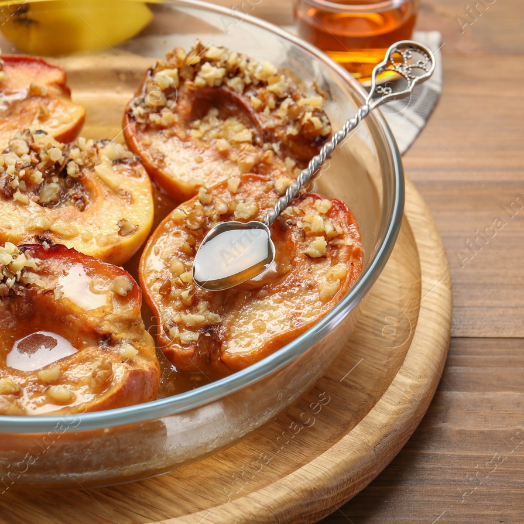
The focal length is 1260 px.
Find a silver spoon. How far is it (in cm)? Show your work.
Pixel: (255, 237)
Endpoints: (202, 288), (425, 46)
Apparent size = √((425 − 202)² + (288 − 46)²) = 329 px
Real size ≈ 10.6 cm
Depth = focal length × real size / apparent size = 1260 × 10.6 / 329 = 40.6 cm
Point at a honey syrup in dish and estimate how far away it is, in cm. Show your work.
Pixel: (354, 25)
Endpoints: (297, 21), (417, 16)
Apparent size = √((417 − 297)² + (21 − 16)²) = 120 px
Real size ≈ 5.0 cm
Depth = focal length × real size / apparent size = 1260 × 5.0 / 120 = 52.5 cm
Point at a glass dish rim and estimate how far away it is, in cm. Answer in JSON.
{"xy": [366, 6], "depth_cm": 50.5}
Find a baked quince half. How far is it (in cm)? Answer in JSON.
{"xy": [26, 336], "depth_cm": 38.6}
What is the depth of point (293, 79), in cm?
46.2
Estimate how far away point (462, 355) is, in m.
0.424
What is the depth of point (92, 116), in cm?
47.3
